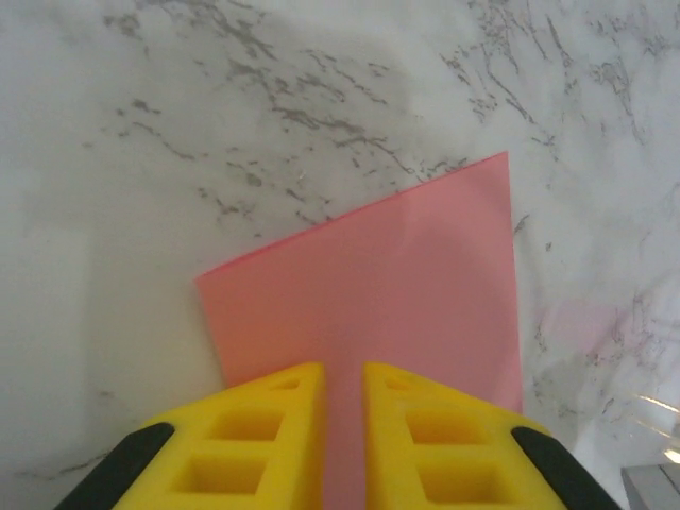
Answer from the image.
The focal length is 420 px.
Should you shift left or right to be lined up with the pink paper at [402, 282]?
A. left
B. right
B

Determine the vertical component, in the gripper camera image, of the pink paper's offset from the gripper's pointing line. Answer in inches.
up by 0.6 inches

What's the remaining forward stroke to the pink paper in inches?
0.8 inches

